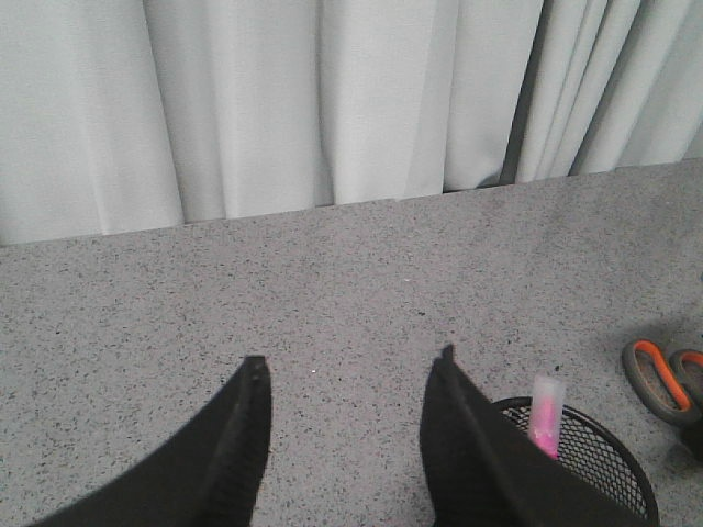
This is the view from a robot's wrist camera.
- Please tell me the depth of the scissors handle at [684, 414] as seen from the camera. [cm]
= 39.3
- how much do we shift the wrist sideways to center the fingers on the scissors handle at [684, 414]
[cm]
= 24.3 right
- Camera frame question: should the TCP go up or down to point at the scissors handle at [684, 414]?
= down
